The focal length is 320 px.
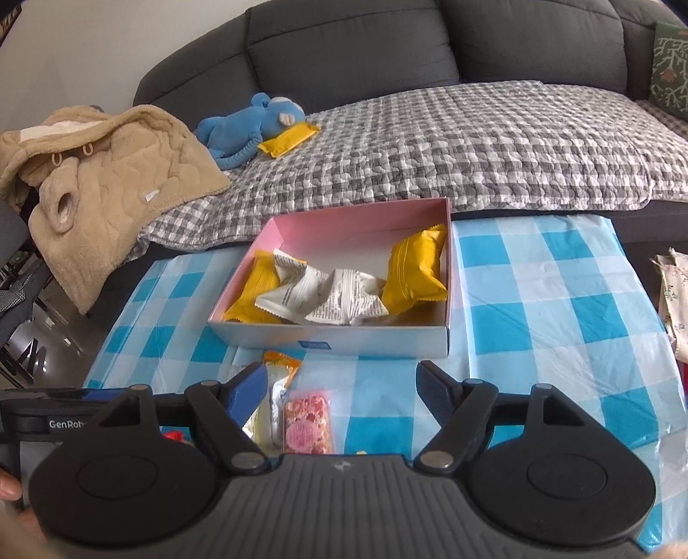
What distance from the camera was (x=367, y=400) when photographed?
10.52 inches

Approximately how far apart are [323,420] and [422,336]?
0.11 meters

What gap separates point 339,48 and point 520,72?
19.61 inches

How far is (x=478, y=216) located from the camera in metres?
0.39

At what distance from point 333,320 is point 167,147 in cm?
79.3

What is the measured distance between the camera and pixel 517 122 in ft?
1.35

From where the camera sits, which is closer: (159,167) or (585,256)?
(585,256)

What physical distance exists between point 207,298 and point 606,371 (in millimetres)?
499

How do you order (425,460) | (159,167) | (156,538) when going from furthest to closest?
(159,167) → (425,460) → (156,538)

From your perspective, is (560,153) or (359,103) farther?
(359,103)

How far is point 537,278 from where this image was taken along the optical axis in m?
0.30

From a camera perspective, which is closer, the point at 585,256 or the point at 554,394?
the point at 554,394

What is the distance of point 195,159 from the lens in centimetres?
65.1

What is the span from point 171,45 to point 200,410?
1.43m

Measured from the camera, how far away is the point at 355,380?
28.4 cm

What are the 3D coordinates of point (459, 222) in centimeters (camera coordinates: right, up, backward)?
(15.7, 9.3, -39.8)

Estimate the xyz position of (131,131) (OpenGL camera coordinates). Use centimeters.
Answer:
(-63.3, 48.7, -72.2)

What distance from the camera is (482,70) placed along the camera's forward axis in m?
0.65

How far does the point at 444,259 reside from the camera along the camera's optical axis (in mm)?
302

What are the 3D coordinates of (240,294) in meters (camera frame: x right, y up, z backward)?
(-0.124, -0.002, -0.381)

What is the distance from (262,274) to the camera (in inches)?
14.21

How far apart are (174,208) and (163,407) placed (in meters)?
0.62

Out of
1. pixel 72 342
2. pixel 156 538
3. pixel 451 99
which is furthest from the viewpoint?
pixel 72 342
